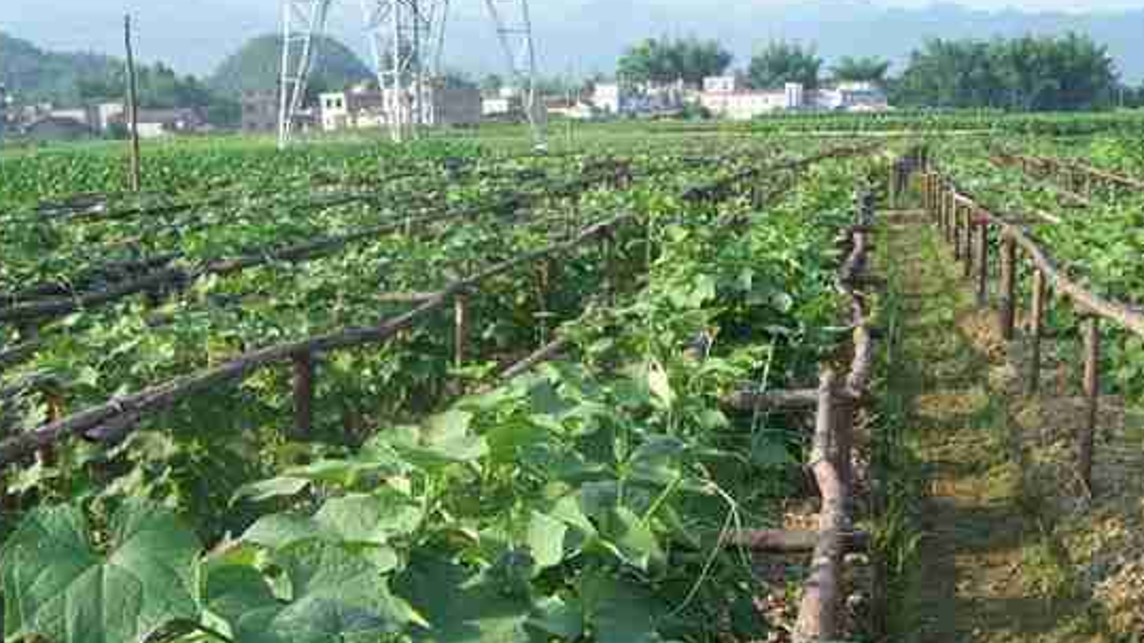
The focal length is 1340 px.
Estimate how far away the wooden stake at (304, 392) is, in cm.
534.4
